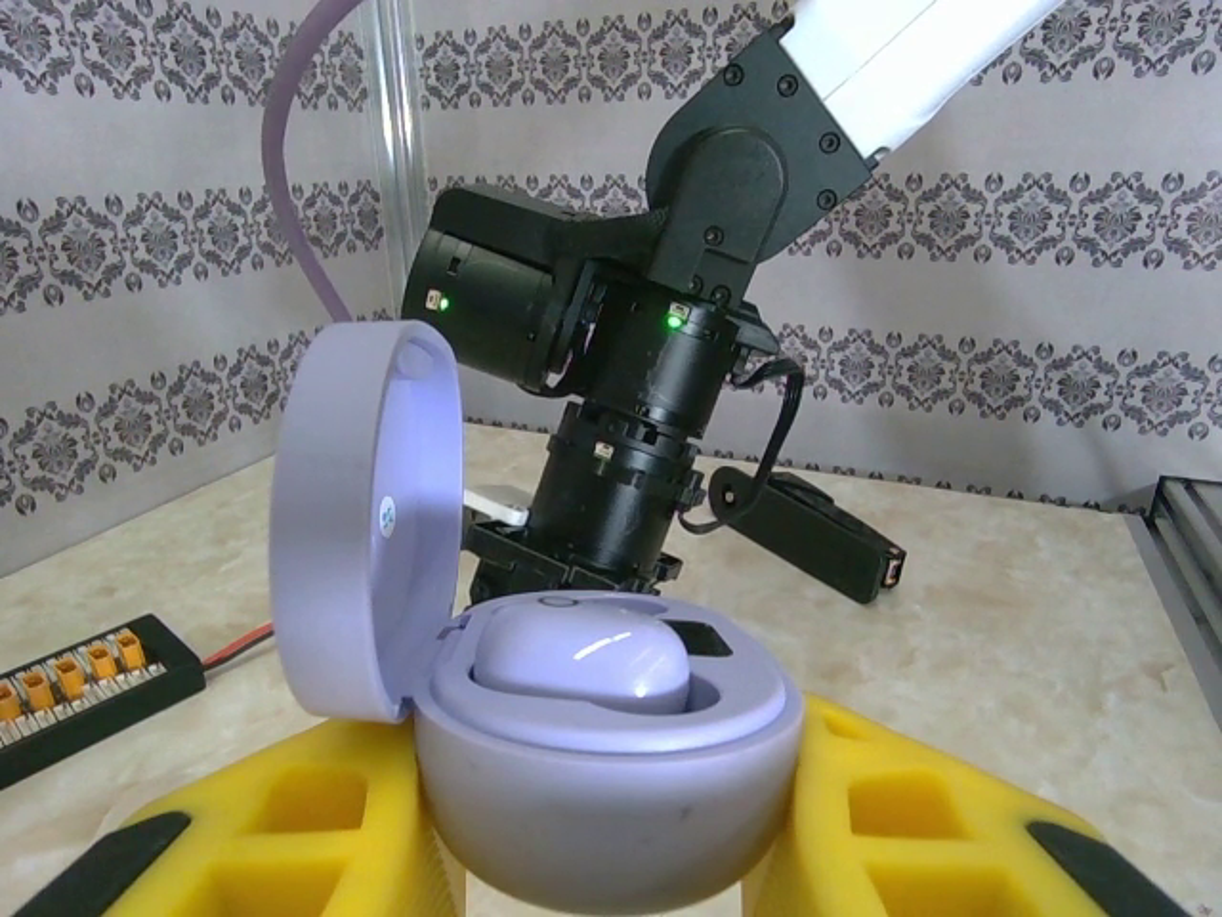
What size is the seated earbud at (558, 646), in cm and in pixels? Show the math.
Real size ~ 2.2 cm
Endpoints: (482, 635), (687, 667)
Size in the image = sqrt((687 - 482)**2 + (667 - 635)**2) = 207 px
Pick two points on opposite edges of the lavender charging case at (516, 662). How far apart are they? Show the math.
Real size ~ 6.0 cm
Endpoints: (281, 435), (740, 878)
Size in the image = sqrt((740 - 281)**2 + (878 - 435)**2) = 638 px
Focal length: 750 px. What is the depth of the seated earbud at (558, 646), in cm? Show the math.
Depth = focal length * real size / size in the image = 750 * 2.2 / 207 = 8.0 cm
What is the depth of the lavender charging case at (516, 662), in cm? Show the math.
Depth = focal length * real size / size in the image = 750 * 6.0 / 638 = 7.1 cm
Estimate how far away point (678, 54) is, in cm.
65.1
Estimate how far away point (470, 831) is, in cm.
7.0
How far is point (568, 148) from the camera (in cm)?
72.3
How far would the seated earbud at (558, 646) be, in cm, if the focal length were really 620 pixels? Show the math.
Depth = focal length * real size / size in the image = 620 * 2.2 / 207 = 6.6 cm
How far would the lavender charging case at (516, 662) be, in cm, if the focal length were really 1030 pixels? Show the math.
Depth = focal length * real size / size in the image = 1030 * 6.0 / 638 = 9.7 cm
